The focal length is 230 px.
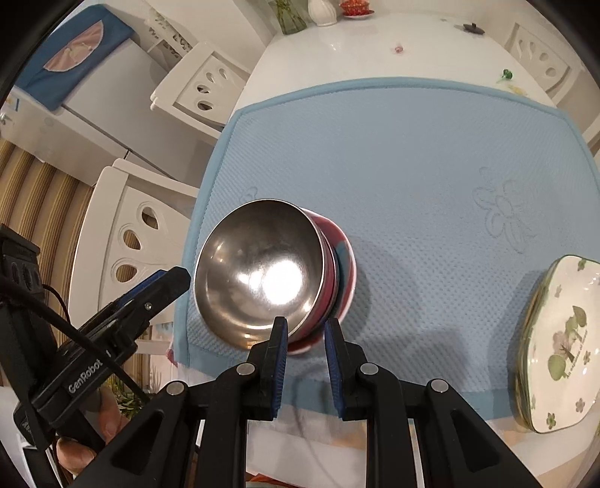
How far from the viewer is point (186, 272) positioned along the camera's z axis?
5.91 inches

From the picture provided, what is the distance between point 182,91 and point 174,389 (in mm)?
625

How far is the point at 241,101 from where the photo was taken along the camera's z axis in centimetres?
43.4

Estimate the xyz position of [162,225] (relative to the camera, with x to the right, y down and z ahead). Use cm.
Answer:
(-29.0, -8.6, 41.4)

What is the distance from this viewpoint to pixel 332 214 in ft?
0.88

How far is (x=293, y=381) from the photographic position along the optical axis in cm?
23.8

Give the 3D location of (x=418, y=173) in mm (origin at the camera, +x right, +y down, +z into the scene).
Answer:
(141, -112, 240)

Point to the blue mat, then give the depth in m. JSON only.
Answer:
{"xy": [413, 150], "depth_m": 0.248}

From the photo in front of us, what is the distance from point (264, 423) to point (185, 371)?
0.475ft

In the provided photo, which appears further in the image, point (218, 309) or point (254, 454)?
point (254, 454)

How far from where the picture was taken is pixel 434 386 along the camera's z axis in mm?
64

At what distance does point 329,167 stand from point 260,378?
27.5cm

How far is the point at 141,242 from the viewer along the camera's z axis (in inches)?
14.71

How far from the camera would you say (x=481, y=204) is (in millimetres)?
203

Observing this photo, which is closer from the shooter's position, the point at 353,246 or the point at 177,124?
the point at 353,246

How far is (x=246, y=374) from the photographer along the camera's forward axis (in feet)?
0.25

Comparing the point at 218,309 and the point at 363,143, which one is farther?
the point at 363,143

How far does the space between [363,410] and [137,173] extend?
0.52 metres
